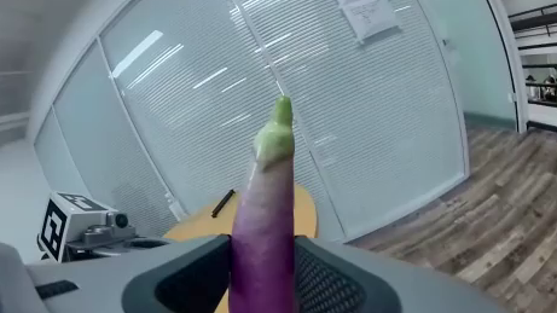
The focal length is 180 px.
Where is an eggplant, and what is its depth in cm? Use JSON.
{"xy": [267, 253], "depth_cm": 9.8}
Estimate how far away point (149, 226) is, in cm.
143.2
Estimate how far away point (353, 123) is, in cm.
102.9
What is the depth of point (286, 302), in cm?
9.4
